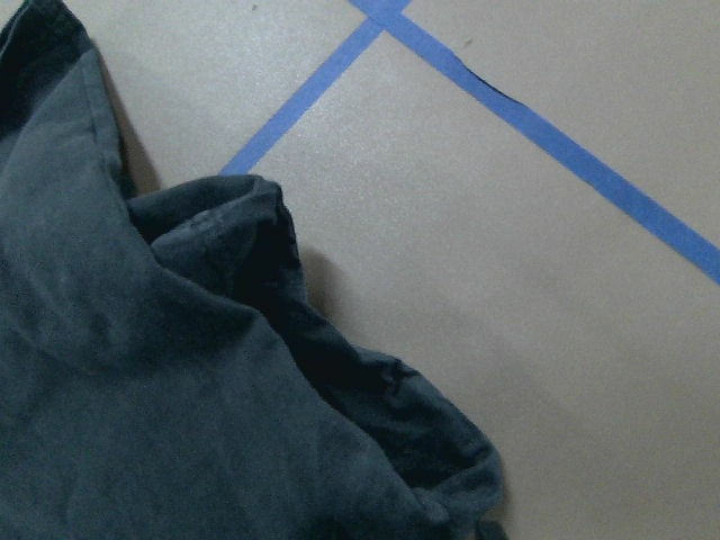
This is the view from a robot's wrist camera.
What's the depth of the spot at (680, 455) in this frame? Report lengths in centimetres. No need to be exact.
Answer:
~17 cm.
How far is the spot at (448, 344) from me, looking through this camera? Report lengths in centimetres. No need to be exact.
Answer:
~19 cm.
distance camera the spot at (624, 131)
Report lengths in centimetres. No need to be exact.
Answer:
~19 cm.
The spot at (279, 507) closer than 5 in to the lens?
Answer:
No.
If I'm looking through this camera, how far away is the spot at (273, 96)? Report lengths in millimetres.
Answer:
~228 mm.
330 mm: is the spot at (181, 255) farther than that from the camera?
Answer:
No.
